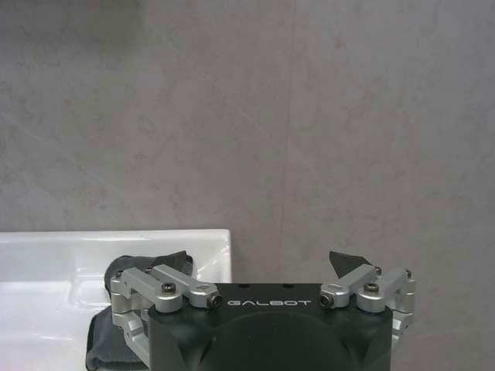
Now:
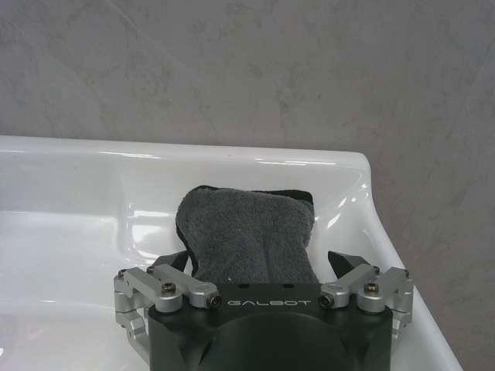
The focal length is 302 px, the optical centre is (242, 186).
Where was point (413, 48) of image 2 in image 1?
[242, 169]
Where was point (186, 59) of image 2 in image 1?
[114, 183]
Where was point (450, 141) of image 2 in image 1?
[284, 218]
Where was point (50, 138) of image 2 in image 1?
[30, 232]
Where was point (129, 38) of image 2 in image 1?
[81, 174]
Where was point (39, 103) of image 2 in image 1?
[26, 211]
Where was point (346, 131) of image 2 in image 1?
[217, 216]
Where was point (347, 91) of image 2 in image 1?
[211, 194]
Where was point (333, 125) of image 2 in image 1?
[208, 213]
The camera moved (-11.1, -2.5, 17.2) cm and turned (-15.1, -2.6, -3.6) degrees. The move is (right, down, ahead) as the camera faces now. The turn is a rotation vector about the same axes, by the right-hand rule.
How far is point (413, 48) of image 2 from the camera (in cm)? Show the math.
Match in image 1: (242, 169)
Lens distortion: small
Corrected for the turn = (242, 169) rotated by (15.1, 2.6, 3.6) degrees = (260, 86)
Shift in x = 260 - 413 = -153 px
Pixels from centre = 260 - 242 = 18 px
Depth = (focal length · move right - pixels from centre · move ahead) / shift = (302 · (-11.1) - 18 · 17.2) / (-153) = (-3352.2 - 309.6) / (-153) = -3661.8 / (-153) = 23.9 cm
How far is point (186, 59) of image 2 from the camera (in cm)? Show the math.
Match in image 1: (114, 183)
Lens distortion: small
Corrected for the turn = (114, 183) rotated by (15.1, 2.6, 3.6) degrees = (128, 94)
Shift in x = 128 - 186 = -58 px
Pixels from centre = 128 - 242 = -114 px
Depth = (focal length · move right - pixels from centre · move ahead) / shift = (302 · (-11.1) - (-114) · 17.2) / (-58) = (-3352.2 - (-1960.8)) / (-58) = -1391.4 / (-58) = 24.0 cm
